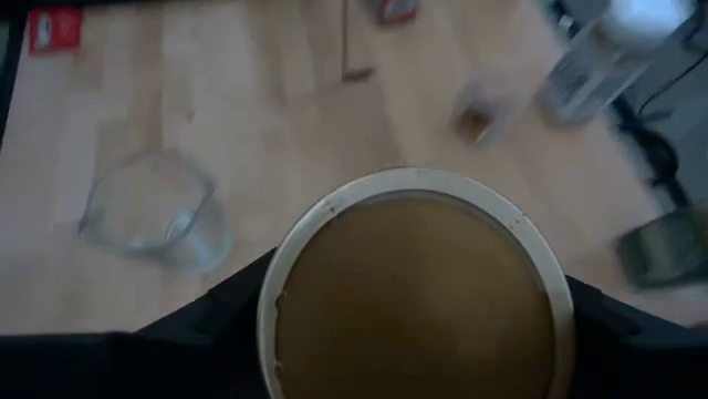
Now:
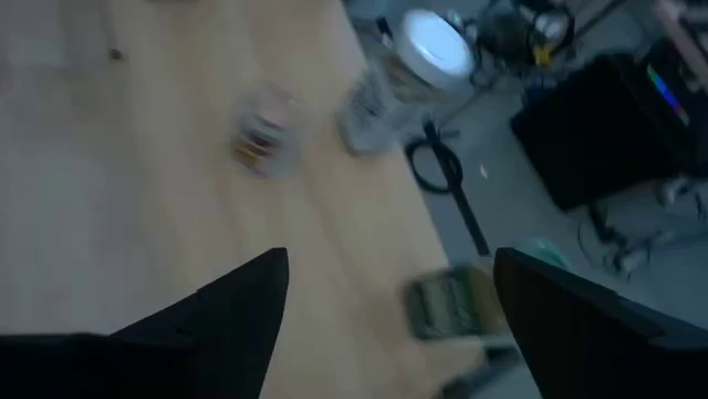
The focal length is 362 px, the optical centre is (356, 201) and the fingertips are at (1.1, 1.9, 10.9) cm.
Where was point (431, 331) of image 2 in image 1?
[654, 278]
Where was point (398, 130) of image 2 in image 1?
[608, 97]
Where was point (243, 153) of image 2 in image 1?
[466, 127]
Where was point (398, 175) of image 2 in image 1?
[605, 143]
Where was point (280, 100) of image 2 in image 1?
[497, 79]
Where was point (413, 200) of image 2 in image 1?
[619, 163]
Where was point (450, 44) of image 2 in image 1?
[661, 3]
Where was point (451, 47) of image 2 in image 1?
[663, 4]
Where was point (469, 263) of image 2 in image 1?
[690, 207]
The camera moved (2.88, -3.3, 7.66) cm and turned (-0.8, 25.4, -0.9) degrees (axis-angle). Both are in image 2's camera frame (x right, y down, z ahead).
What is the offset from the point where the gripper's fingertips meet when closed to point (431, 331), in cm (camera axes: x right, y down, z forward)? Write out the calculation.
Match in image 1: (654, 278)
Lens distortion: small
With the camera's turn undone = (654, 278) rotated by (0.8, -25.4, 0.9) degrees = (445, 260)
Parallax in y = 260 - 331 = -71 px
Pixels from centre = 260 - 201 = 59 px
Depth = (focal length * move down - pixels from centre * move ahead) / parallax = (362 * (-3.3) - 59 * 7.66) / (-71) = (-1194.6 - 451.94) / (-71) = -1646.54 / (-71) = 23.2 cm
Right of the camera = (x - centre x) * depth / focal length = (431 - 356) * 23.2 / 362 = 4.8 cm
Down from the camera = (y - centre y) * depth / focal length = (331 - 201) * 23.2 / 362 = 8.3 cm
From the fingertips = (right, down, depth) - fingertips = (4.8, 8.3, 23.2) - (1.1, 1.9, 10.9) = (3.7, 6.4, 12.3) cm
Between the fingers? no
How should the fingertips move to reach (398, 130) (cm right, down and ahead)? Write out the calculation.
Match in image 1: (608, 97)
Lens distortion: small, but there's too little parallax to triangulate reliably
Estimated depth ≈ 26.3 cm
Right of the camera = (x - centre x) * depth / focal length = (398 - 356) * 26.3 / 362 = 3.1 cm
Down from the camera = (y - centre y) * depth / focal length = (130 - 201) * 26.3 / 362 = -5.2 cm
From the fingertips = (right, down, depth) - fingertips = (3.1, -5.2, 26.3) - (1.1, 1.9, 10.9) = (2.0, -7.1, 15.4) cm
Between the fingers? no
